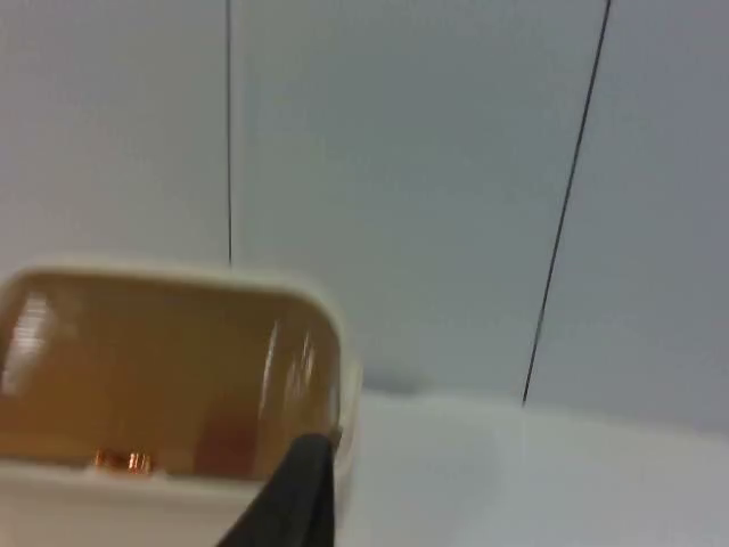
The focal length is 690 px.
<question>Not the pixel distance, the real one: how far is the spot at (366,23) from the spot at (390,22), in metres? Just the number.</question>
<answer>0.025</answer>
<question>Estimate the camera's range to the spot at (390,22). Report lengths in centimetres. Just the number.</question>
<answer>71.6</answer>
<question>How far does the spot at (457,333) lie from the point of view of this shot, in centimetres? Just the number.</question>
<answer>86.9</answer>
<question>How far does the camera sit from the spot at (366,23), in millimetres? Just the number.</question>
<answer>721</answer>
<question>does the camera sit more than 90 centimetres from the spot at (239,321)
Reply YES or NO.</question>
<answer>NO</answer>
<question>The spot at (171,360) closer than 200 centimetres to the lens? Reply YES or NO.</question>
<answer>YES</answer>
